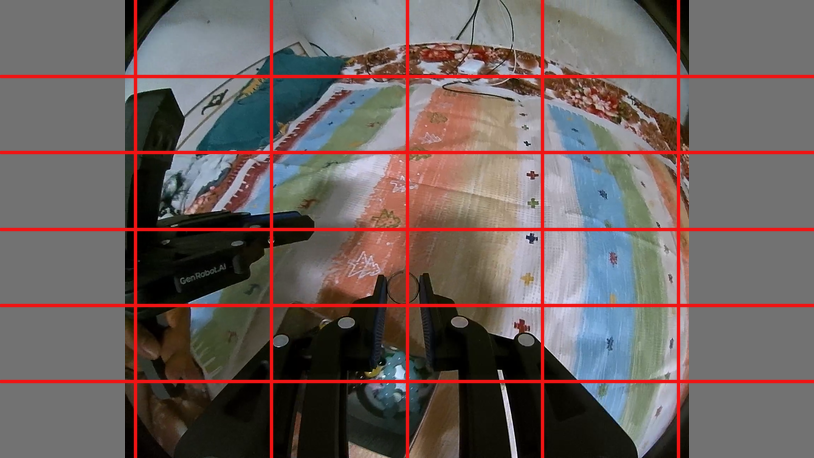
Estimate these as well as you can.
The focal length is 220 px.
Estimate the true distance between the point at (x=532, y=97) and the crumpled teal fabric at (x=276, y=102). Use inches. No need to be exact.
30 inches
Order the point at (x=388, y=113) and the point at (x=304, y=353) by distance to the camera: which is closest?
the point at (x=304, y=353)
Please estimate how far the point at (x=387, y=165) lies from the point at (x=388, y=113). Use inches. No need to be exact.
8 inches
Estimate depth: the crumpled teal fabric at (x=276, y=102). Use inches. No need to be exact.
20 inches
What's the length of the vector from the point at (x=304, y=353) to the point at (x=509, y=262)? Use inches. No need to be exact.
9 inches
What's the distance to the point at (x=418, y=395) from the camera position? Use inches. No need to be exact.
6 inches
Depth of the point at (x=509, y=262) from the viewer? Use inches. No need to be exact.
9 inches
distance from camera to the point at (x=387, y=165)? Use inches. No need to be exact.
13 inches
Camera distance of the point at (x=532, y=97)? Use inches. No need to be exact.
18 inches
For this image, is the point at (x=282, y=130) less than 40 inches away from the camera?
yes
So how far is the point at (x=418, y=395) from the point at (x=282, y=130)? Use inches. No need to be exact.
26 inches
